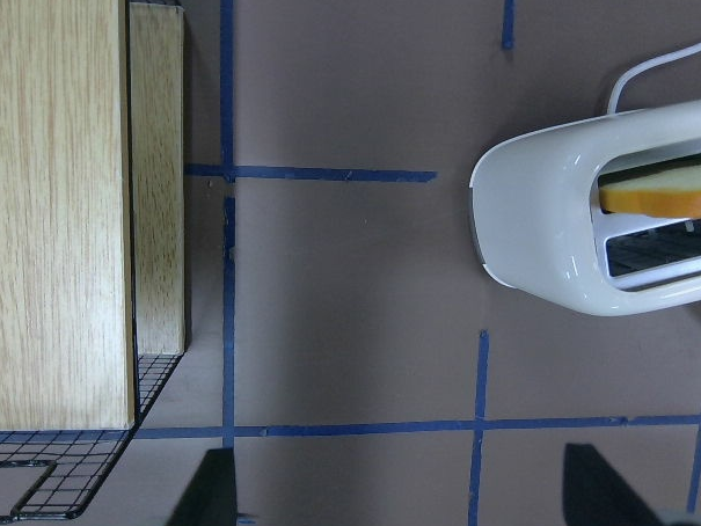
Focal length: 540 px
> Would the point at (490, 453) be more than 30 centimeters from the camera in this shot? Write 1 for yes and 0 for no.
1
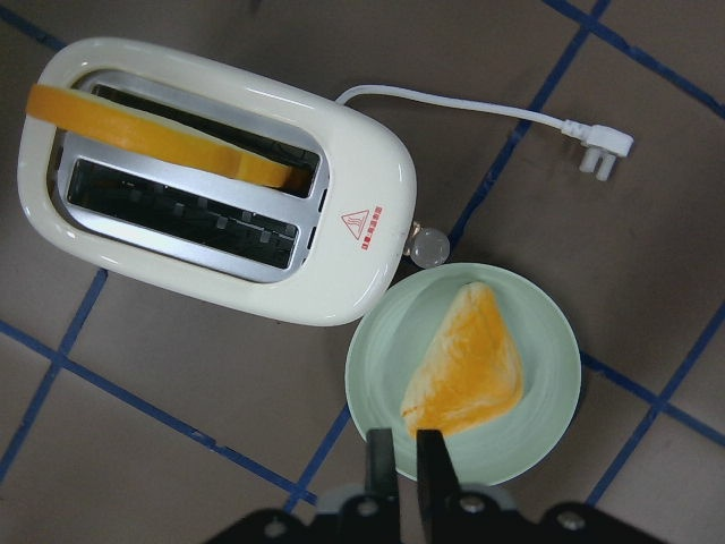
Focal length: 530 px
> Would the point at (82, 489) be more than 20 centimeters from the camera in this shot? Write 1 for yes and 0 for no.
1
